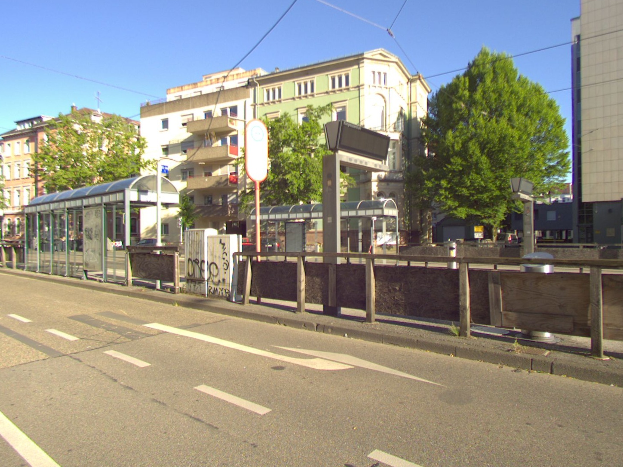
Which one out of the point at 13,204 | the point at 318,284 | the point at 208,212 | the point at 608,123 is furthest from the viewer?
the point at 13,204

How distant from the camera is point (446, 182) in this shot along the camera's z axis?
2973 centimetres

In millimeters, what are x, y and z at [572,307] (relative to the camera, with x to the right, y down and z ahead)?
(2890, 800, 4833)

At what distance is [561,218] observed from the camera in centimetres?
6434

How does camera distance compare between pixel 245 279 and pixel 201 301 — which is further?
pixel 201 301

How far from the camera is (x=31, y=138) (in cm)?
5702

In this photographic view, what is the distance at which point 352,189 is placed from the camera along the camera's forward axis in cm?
3606

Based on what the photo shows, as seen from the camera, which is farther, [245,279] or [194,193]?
[194,193]

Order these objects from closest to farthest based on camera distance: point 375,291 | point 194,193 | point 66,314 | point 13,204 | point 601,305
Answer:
1. point 601,305
2. point 375,291
3. point 66,314
4. point 194,193
5. point 13,204

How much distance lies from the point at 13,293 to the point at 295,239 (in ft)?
45.1

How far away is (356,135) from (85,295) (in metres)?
7.86

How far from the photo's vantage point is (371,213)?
742 inches

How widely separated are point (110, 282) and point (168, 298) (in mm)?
4529

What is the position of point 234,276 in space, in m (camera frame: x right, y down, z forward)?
(-1.58, 0.86, 8.75)

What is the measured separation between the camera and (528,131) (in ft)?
93.7

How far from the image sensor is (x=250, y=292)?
8344 millimetres

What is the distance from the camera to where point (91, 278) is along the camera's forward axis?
14195 millimetres

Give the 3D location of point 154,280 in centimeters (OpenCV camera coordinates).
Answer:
(-384, 112, 1044)

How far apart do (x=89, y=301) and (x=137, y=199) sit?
3052 millimetres

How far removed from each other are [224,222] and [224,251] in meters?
34.0

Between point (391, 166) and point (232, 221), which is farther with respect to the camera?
point (232, 221)

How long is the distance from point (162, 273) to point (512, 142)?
81.8 ft

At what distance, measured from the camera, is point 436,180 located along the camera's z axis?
30.8m
